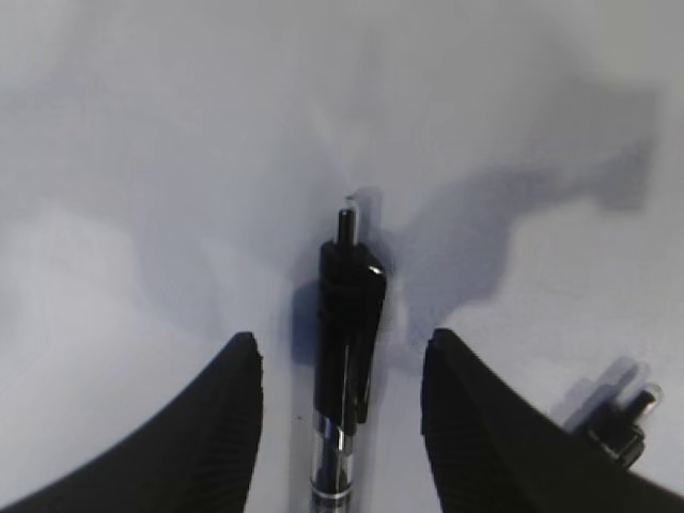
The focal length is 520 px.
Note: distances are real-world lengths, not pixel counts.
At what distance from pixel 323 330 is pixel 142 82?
0.070 meters

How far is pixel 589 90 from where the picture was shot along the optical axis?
11.7 cm

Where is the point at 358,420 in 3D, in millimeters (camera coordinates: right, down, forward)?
(4, 47, 134)

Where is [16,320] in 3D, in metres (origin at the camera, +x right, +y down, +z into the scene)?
(-0.084, 0.021, 0.135)

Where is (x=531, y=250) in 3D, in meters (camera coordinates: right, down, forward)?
(0.046, 0.003, 0.129)

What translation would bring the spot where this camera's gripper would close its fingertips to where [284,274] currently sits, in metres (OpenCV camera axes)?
(-0.014, -0.016, 0.010)

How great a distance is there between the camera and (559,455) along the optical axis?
0.071m

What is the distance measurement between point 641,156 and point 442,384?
71mm

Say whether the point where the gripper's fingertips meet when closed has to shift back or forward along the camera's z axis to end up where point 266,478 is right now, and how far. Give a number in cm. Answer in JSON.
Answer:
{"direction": "forward", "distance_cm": 2.9}

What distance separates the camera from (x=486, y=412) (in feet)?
0.272

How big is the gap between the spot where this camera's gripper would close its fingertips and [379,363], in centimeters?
2.2

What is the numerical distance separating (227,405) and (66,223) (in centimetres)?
6.9

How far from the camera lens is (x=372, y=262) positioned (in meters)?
0.122

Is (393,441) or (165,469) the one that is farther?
(393,441)

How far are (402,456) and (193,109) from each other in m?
0.108

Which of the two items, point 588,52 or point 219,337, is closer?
point 588,52

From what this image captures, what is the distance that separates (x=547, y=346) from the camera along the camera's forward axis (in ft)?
0.450

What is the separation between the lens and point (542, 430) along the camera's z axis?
78mm

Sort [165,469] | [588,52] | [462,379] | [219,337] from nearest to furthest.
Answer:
[165,469]
[462,379]
[588,52]
[219,337]

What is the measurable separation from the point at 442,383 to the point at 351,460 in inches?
2.04

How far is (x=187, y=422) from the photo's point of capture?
0.263 ft

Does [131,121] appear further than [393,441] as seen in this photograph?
No

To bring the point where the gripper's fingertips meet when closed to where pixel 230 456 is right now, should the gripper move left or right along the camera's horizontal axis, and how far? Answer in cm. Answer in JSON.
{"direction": "left", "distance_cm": 1.8}

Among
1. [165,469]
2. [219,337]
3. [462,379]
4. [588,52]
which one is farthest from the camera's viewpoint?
[219,337]

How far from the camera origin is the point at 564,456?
0.233 feet

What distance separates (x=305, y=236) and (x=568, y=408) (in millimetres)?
86

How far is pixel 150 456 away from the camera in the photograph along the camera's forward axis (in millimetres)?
71
